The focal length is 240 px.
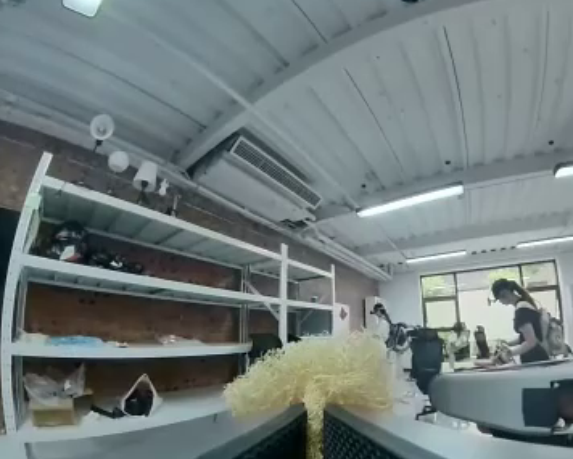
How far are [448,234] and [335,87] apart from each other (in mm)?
3508

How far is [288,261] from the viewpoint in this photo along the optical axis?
245.9 centimetres

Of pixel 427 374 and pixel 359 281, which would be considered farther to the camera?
pixel 359 281

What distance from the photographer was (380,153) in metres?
2.492

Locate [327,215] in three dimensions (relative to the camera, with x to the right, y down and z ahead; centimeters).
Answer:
(58.5, -21.8, 351.5)

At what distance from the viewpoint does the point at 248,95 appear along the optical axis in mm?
1896

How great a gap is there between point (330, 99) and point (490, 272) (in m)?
5.499

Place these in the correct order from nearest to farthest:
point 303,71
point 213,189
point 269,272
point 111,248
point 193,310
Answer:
point 303,71
point 111,248
point 193,310
point 213,189
point 269,272

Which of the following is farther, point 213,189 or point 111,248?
point 213,189

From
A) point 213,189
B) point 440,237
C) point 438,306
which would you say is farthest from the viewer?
point 438,306

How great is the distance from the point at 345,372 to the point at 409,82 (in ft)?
7.325

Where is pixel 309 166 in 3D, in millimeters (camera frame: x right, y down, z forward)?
(258, -720, 2813)

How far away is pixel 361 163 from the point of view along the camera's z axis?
8.739 ft

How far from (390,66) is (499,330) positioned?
223.01 inches

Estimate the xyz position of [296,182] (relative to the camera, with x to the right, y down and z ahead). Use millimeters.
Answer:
(108, -503, 2659)

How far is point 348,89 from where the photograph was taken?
1.855 m

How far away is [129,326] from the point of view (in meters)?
1.707

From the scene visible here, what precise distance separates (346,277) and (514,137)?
379.9 cm

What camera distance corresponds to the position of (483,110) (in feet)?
5.725

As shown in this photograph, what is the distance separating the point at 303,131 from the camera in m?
2.309

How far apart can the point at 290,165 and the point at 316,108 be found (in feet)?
2.641

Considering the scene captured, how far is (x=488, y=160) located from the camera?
2259 millimetres

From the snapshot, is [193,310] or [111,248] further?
[193,310]
